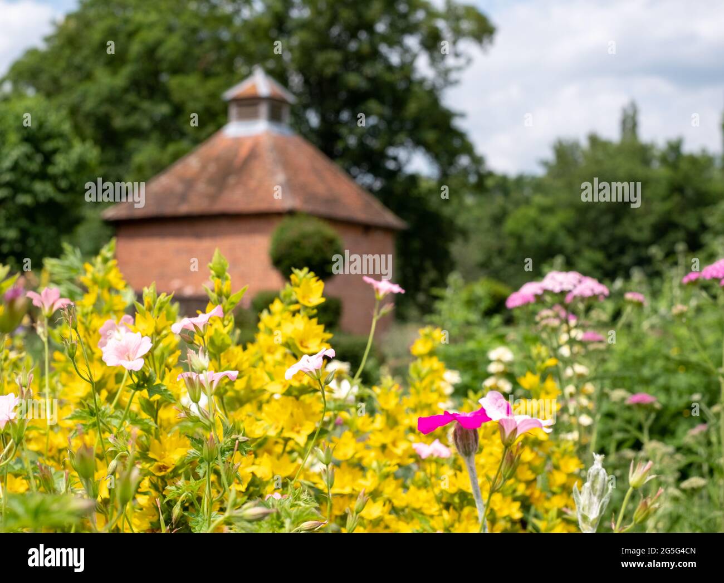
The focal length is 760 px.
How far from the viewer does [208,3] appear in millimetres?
30531

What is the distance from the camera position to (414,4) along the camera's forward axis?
28516mm

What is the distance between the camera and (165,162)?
90.4 feet

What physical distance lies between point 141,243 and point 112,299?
72.8 ft

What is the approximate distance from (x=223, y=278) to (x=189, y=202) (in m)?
21.5

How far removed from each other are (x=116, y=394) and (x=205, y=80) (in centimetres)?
2881

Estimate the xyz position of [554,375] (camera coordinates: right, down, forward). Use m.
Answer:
(1.03, 0.45, 4.08)

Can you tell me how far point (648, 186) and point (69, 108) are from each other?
30.8 metres

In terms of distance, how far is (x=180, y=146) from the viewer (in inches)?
1089

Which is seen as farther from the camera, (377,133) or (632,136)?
(632,136)

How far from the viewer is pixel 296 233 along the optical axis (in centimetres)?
1588

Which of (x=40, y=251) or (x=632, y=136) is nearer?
(x=40, y=251)

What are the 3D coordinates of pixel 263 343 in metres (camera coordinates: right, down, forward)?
(-0.26, 0.14, 2.05)

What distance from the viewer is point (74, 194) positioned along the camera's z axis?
23.5 metres

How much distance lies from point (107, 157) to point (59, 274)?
2968cm

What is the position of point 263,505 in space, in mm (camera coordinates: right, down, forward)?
(-162, 352, 1256)

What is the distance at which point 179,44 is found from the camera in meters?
28.6

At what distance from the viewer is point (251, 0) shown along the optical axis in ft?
94.9

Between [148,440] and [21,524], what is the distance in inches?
32.0

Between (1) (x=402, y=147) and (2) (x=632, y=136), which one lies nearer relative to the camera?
(1) (x=402, y=147)

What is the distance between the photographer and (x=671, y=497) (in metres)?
3.30
